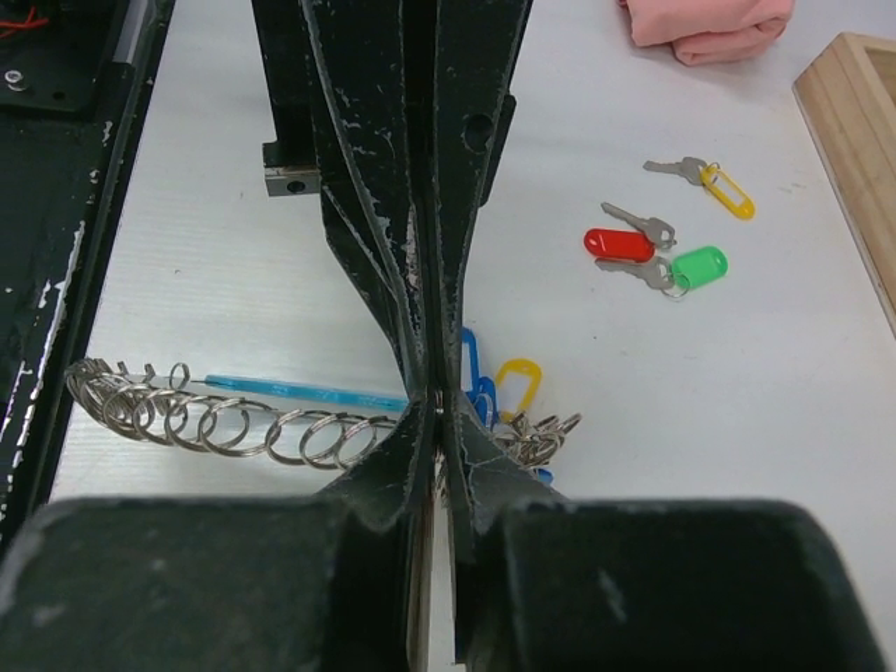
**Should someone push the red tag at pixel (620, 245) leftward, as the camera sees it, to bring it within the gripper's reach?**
Yes

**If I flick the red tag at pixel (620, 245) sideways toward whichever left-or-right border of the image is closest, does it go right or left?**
Right

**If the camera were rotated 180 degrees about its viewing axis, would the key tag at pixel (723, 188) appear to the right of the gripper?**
No

